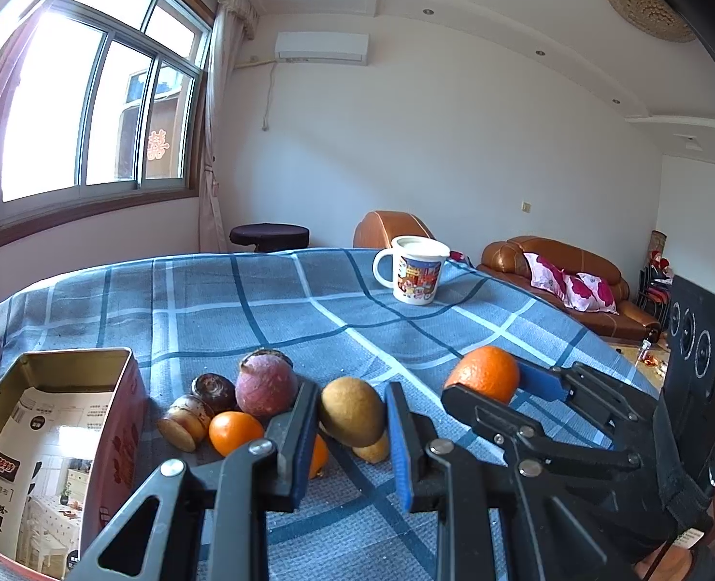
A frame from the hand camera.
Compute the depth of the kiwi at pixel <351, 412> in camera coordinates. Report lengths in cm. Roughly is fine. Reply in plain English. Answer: It's roughly 10 centimetres from the lens.
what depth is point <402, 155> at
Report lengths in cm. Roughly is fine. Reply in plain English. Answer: Its depth is about 232 centimetres.
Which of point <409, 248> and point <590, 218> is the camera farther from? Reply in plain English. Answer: Point <590, 218> is the more distant one.
